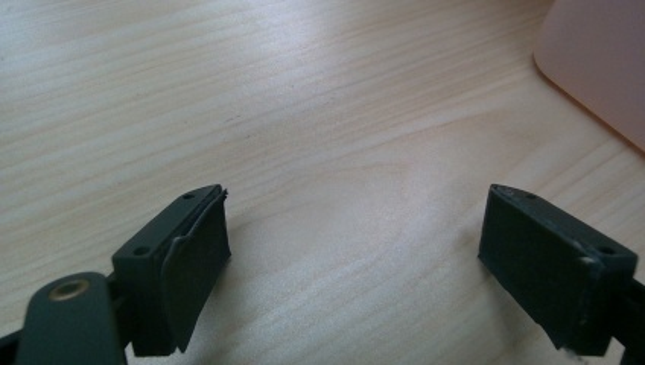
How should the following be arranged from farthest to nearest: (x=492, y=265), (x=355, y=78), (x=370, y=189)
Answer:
(x=355, y=78), (x=370, y=189), (x=492, y=265)

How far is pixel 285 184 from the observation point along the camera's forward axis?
0.115 metres

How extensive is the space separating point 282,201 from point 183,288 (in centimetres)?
5.0

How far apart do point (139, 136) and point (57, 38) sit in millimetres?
75

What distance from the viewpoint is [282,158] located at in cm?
12.0

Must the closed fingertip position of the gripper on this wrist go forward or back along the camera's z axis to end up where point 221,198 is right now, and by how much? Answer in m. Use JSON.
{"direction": "back", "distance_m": 0.027}

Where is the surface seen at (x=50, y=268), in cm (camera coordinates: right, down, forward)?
(-8.3, 2.6, 10.0)

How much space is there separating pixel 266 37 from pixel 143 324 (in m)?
0.130

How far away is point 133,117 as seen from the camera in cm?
12.9

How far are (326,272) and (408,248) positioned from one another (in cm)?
2.7

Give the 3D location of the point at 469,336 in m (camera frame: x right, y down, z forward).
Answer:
(0.041, 0.043, 0.092)

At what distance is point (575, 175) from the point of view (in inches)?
4.63

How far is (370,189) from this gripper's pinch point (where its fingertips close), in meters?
0.009

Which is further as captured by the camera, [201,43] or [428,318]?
[201,43]

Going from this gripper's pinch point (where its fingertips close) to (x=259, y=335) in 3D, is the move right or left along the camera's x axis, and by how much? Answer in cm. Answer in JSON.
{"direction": "left", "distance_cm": 2.7}

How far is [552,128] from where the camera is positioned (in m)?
0.128

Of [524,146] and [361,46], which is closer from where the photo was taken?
[524,146]

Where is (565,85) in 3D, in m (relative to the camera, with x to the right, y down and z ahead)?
(0.097, -0.039, 0.132)

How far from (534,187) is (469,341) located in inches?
2.32

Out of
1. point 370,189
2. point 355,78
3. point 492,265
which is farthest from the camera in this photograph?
point 355,78

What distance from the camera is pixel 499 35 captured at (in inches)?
6.06

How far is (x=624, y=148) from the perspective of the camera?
0.404 ft

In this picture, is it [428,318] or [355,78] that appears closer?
[428,318]

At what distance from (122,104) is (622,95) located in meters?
0.186

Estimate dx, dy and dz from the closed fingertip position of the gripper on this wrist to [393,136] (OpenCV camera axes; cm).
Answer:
(1.7, -2.5, 1.2)

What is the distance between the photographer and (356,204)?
112mm

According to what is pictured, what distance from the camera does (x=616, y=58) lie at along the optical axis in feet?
0.365
